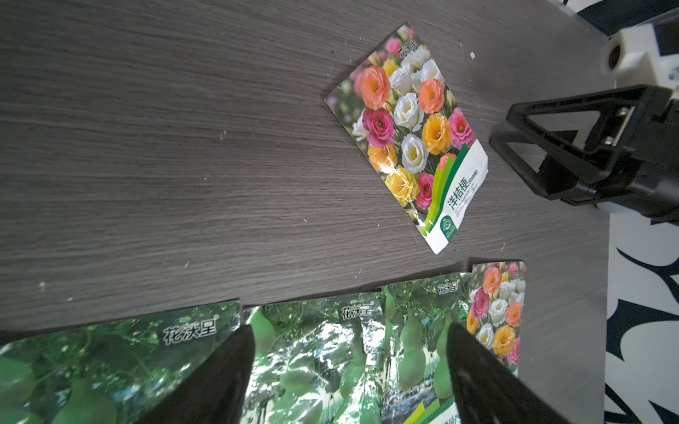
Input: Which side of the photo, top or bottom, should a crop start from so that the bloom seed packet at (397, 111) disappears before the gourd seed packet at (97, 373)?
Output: top
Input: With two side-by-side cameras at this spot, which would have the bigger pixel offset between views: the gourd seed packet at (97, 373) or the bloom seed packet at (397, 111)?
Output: the gourd seed packet
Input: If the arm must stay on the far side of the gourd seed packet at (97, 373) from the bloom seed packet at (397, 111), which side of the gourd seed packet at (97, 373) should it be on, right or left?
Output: left
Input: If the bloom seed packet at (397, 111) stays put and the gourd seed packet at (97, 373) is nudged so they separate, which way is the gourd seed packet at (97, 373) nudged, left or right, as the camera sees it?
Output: left
